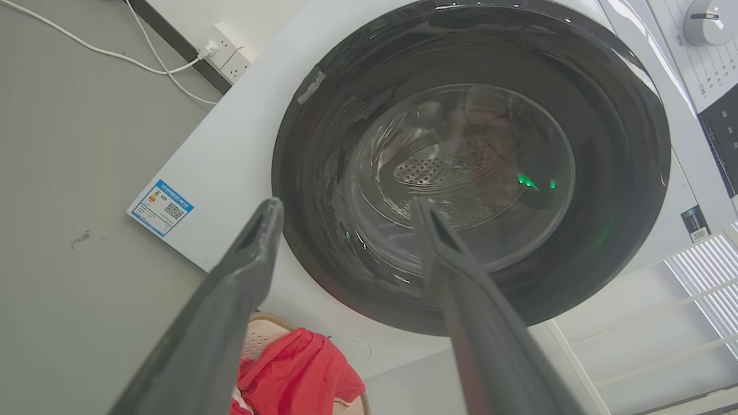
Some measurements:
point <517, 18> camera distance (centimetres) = 32.1
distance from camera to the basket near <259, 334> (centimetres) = 56.1
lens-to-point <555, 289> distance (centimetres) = 50.0
